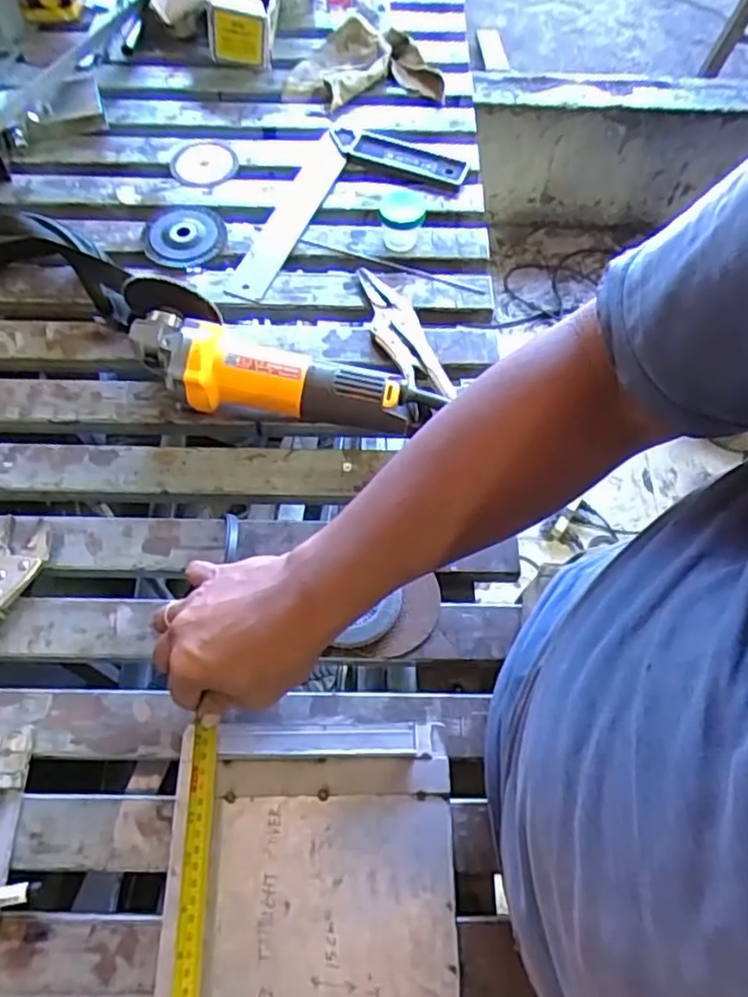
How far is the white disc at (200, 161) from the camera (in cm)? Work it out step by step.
Edge pixels: (169, 165), (238, 165)
Physical span ≈ 8.6 cm
Apparent span = 238 - 169 = 69 px
Focal length ≈ 660 px
Depth = focal length * physical span / apparent span = 660 * 8.6 / 69 = 82.3 cm
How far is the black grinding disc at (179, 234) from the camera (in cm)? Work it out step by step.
Edge pixels: (142, 238), (226, 238)
Physical span ≈ 9.7 cm
Apparent span = 226 - 142 = 84 px
Depth = focal length * physical span / apparent span = 660 * 9.7 / 84 = 76.2 cm
